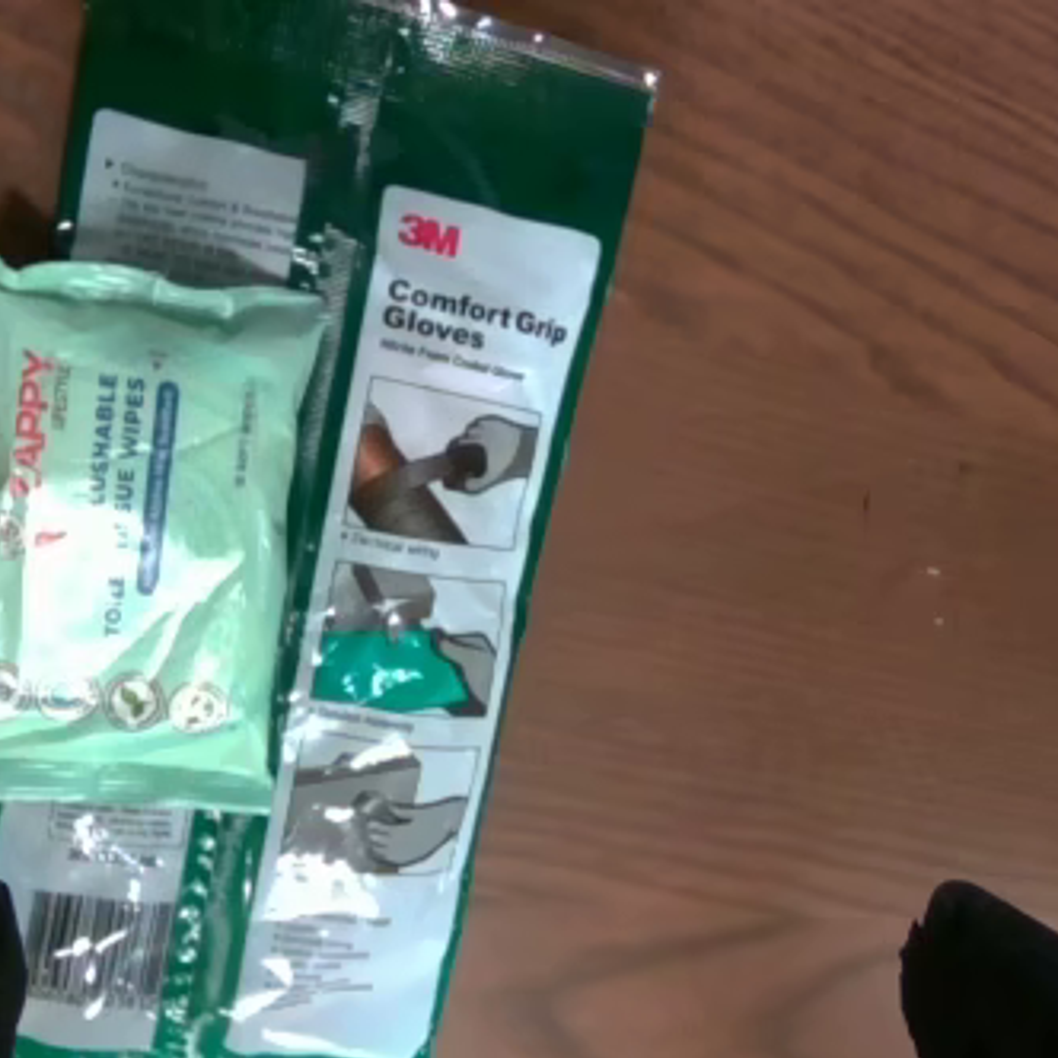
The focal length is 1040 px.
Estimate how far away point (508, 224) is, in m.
0.26
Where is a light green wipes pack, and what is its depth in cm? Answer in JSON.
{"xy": [141, 371], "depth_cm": 22.4}
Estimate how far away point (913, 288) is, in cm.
31.5
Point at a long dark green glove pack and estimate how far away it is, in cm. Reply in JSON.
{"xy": [368, 154], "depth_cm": 25.0}
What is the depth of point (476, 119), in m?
0.26
